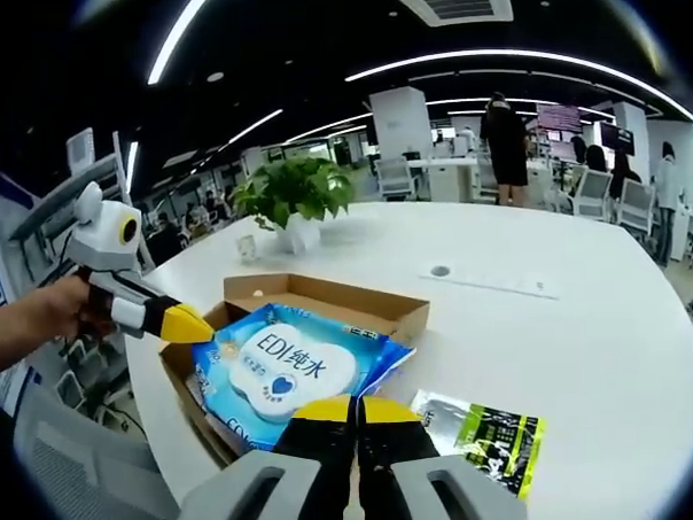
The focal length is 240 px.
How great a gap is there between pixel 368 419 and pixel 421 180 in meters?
3.577

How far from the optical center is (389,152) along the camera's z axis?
17.543 feet

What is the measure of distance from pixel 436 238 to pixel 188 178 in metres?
6.701

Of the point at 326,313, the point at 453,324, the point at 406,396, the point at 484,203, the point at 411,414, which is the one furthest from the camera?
the point at 484,203

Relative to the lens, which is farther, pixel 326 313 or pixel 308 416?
pixel 326 313

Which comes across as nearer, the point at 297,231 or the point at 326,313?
the point at 326,313

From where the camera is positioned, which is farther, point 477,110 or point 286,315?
point 477,110

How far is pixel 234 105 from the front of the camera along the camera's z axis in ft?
12.390

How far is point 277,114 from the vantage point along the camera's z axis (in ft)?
15.833

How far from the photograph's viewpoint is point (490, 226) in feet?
2.141

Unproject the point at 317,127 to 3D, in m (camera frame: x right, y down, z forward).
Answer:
(-0.779, -3.480, 5.687)

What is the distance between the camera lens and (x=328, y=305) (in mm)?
417

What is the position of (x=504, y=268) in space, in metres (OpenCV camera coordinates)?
(0.333, 0.011, 0.437)

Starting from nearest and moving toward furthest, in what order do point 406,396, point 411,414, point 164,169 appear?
point 411,414, point 406,396, point 164,169

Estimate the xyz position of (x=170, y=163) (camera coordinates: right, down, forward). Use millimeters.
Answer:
(-4422, -2539, 4594)

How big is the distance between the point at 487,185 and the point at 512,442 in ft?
10.055

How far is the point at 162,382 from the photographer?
1.067 feet

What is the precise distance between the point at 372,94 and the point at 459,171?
12.101ft

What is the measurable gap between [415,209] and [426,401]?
2.721ft

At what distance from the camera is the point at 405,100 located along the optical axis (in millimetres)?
4631

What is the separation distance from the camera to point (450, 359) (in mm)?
278

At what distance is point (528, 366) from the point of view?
0.223 m

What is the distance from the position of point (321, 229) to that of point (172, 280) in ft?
2.331
